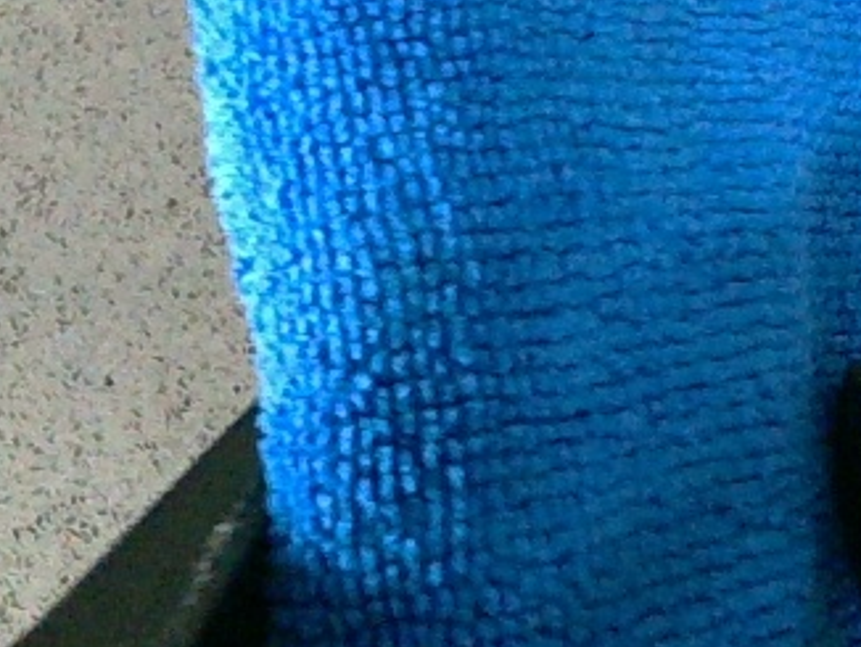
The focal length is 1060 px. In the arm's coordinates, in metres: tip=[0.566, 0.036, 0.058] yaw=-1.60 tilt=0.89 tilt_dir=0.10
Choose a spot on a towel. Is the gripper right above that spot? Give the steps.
Towel: at (611, 64)
Going straight down, the gripper lands at: (570, 401)
Offset right in the image ~ 0.005 m
Offset up in the image ~ 0.023 m
Image right, in the arm's axes = (cos(yaw), sin(yaw)) = (cos(-1.60), sin(-1.60)) = (-0.029, -1.000)
Image up, in the arm's axes = (-sin(yaw), cos(yaw)) = (1.000, -0.029)
Move = offset right * image right + offset up * image up = 0.005 * (-0.029, -1.000) + 0.023 * (1.000, -0.029) = (0.023, -0.006) m
Target = tip + move = (0.566, 0.036) + (0.023, -0.006) = (0.589, 0.030) m
Distance to move = sqrt(0.023**2 + (-0.006)**2) = 0.024 m
Lined up (within 0.02 m)? 0.024 >= 0.02, so no
